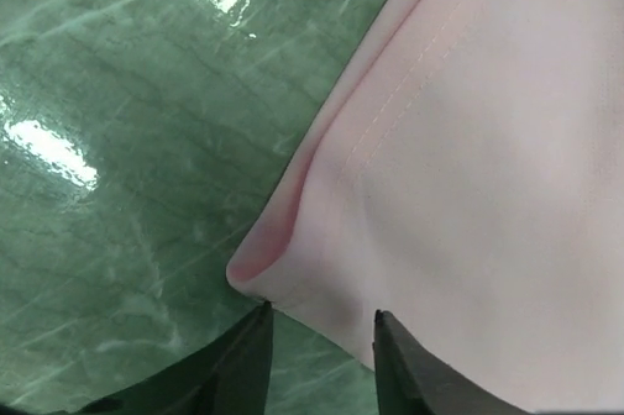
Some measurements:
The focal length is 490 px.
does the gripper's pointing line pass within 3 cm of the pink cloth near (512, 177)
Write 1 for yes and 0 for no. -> 0
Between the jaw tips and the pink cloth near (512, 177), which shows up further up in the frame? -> the pink cloth near (512, 177)
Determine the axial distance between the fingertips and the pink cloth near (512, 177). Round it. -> 5 cm
